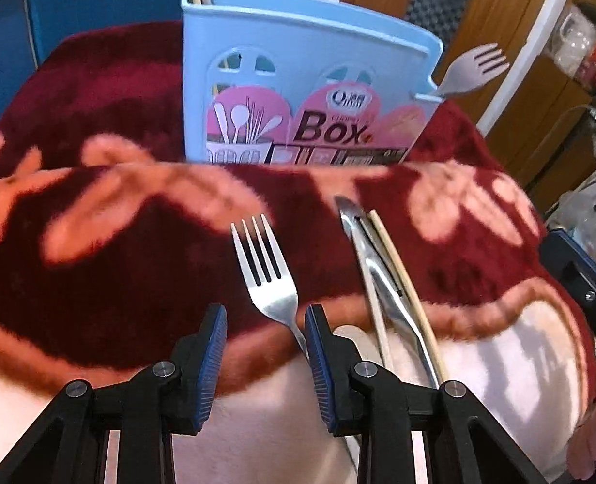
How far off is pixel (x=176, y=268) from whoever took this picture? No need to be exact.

I'd say 0.14m.

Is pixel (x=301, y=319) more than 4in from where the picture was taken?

yes

